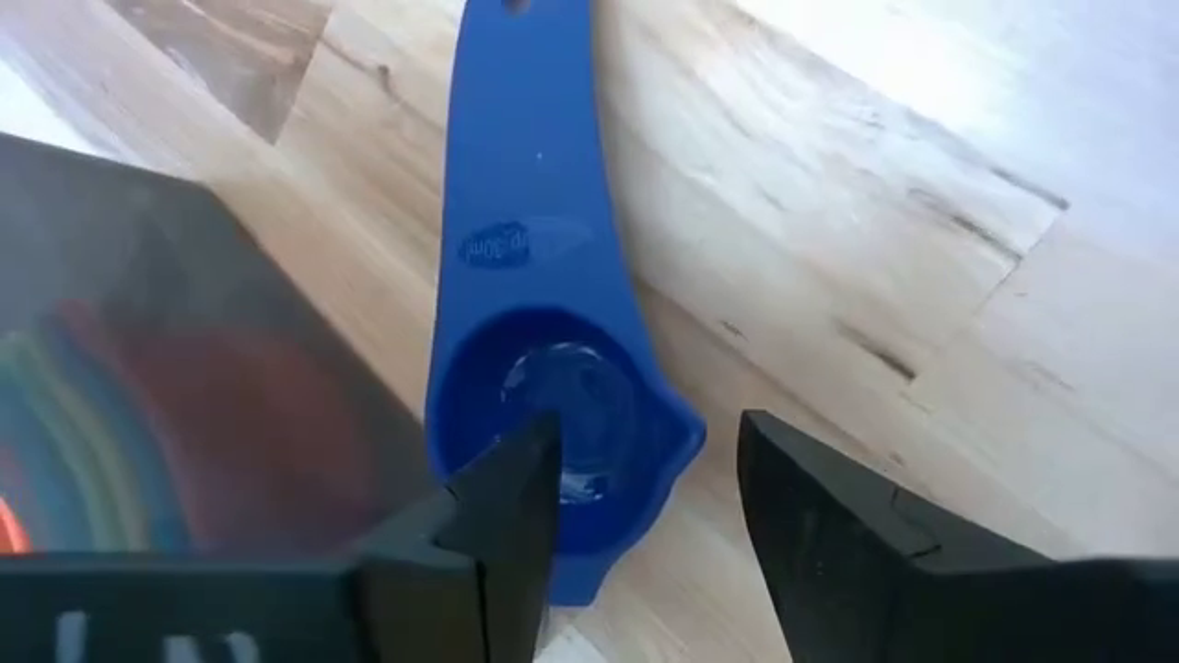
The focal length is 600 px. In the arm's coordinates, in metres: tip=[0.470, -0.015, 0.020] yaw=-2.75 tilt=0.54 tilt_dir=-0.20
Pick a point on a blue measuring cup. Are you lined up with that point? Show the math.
Blue measuring cup: at (536, 350)
Going straight down, the gripper lands at: (671, 429)
Error right in the image: about -0.033 m
Error up in the image: about 0.014 m
Image right, in the arm's axes = (cos(yaw), sin(yaw)) = (cos(-2.75), sin(-2.75)) = (-0.924, -0.382)
Image up, in the arm's axes = (-sin(yaw), cos(yaw)) = (0.382, -0.924)
Move = error right * image right + error up * image up = -0.033 * (-0.924, -0.382) + 0.014 * (0.382, -0.924) = (0.036, 0.000) m
Goal = tip + move = (0.470, -0.015) + (0.036, 0.000) = (0.506, -0.015) m
Distance to move = sqrt(0.036^2 + 0.000^2) = 0.036 m
Lined up (within 0.02 m)? 0.036 >= 0.02, so no
